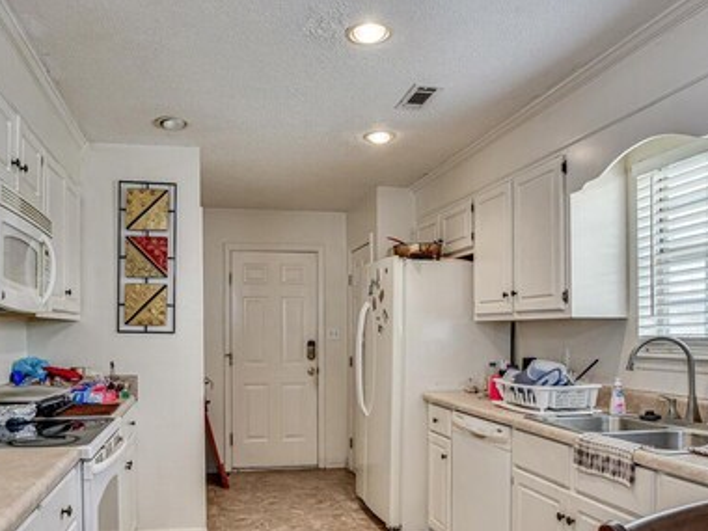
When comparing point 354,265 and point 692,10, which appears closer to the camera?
point 692,10

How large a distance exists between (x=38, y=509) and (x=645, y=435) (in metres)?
2.03

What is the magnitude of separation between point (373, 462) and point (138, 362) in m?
1.64

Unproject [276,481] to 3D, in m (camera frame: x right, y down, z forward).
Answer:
(-0.64, 1.78, 5.19)

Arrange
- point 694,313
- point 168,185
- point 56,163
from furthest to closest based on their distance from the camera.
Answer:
point 168,185
point 56,163
point 694,313

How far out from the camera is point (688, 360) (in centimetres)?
238

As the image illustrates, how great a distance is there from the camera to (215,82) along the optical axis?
115 inches

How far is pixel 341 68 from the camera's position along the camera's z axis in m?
2.77

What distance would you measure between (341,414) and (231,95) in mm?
3543

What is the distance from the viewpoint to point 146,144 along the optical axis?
383cm

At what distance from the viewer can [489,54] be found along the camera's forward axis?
105 inches

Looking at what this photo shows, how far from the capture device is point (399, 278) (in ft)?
12.8

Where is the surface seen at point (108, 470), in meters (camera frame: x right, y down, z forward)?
(-0.89, 0.74, 2.26)

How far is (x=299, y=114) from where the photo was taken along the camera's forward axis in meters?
3.34

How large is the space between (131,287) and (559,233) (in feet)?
7.84

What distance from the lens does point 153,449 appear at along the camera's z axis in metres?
3.74

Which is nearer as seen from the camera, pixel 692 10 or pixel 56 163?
pixel 692 10

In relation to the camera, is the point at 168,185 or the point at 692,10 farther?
the point at 168,185

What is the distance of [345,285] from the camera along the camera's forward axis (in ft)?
19.5

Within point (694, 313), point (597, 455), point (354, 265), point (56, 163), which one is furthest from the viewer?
point (354, 265)

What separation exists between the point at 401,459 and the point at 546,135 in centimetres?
203

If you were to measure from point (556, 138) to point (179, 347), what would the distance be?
2.36 meters

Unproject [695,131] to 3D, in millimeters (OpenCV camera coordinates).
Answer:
(1191, -463, 2332)
